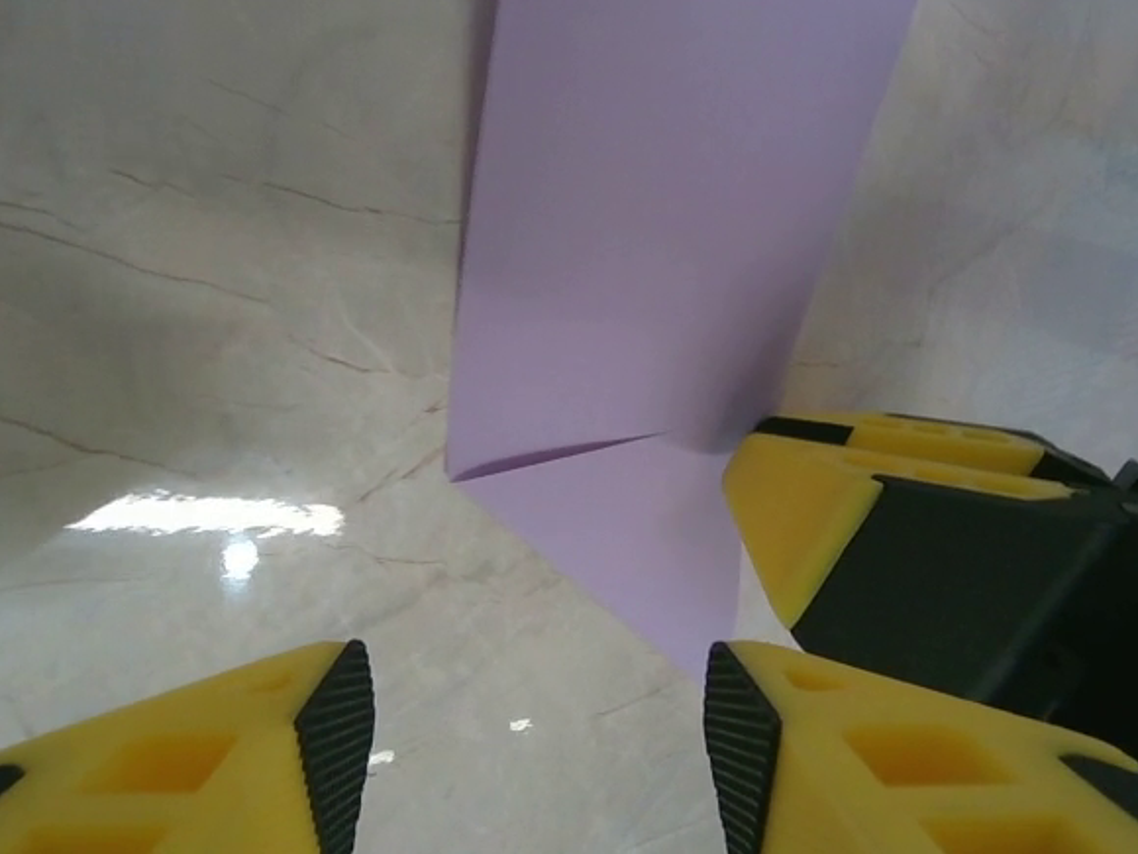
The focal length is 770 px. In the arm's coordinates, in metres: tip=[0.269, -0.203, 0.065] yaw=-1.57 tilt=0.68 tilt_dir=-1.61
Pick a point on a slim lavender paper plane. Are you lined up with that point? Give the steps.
Slim lavender paper plane: at (691, 67)
Spot straight below the gripper: (348, 501)
Offset right in the image ≈ 0.072 m
Offset up in the image ≈ 0.062 m
Image right, in the arm's axes = (cos(yaw), sin(yaw)) = (cos(-1.57), sin(-1.57)) = (0.001, -1.000)
Image up, in the arm's axes = (-sin(yaw), cos(yaw)) = (1.000, 0.001)
Move = offset right × image right + offset up × image up = 0.072 × (0.001, -1.000) + 0.062 × (1.000, 0.001) = (0.062, -0.072) m
New position = tip + move = (0.269, -0.203) + (0.062, -0.072) = (0.331, -0.275) m
Distance to move = √(0.062² + (-0.072)²) = 0.095 m
Lined up (within 0.02 m)? 0.095 ≥ 0.02, so no
